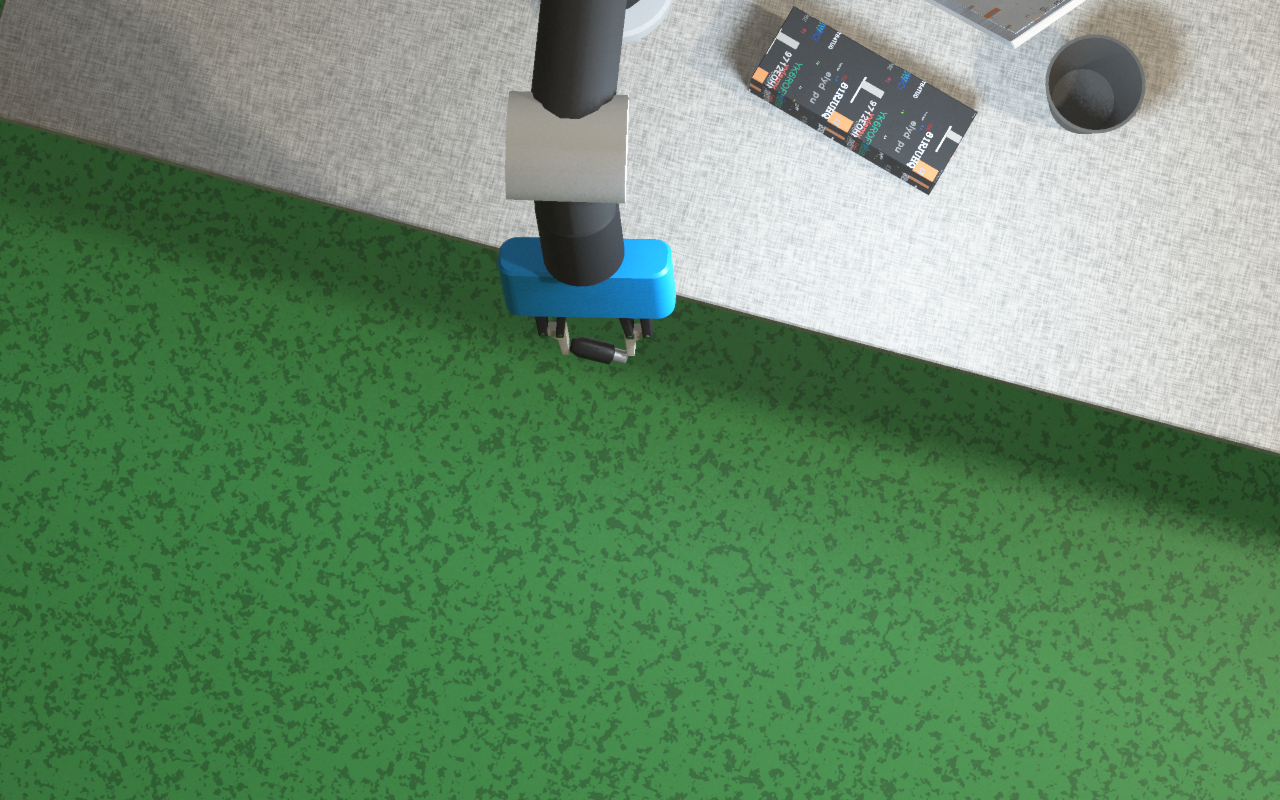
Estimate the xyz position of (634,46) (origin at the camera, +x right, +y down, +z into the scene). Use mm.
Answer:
(-5, -322, 2664)

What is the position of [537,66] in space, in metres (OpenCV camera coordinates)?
(-0.079, -0.258, 2.264)

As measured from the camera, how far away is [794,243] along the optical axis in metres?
2.647

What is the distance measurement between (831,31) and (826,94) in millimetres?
57

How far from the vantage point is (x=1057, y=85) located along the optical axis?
2.656 meters

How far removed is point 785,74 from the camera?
2.595 metres

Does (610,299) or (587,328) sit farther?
(587,328)

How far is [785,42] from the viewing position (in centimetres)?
259.8

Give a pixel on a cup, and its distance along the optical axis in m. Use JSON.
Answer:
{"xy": [1094, 84], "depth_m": 2.656}

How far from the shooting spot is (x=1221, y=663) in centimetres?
349.9

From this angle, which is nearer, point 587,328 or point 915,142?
point 915,142

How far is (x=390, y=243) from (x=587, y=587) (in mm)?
480

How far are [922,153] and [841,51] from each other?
0.116 m

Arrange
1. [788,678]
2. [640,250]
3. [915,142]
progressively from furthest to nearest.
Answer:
[788,678] > [915,142] > [640,250]

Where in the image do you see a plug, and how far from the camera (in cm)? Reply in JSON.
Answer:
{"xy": [597, 350], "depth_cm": 251.6}

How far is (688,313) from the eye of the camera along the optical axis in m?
3.538

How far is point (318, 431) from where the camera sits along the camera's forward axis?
352.5 cm

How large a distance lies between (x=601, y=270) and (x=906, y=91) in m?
0.382

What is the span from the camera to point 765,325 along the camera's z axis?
3536mm
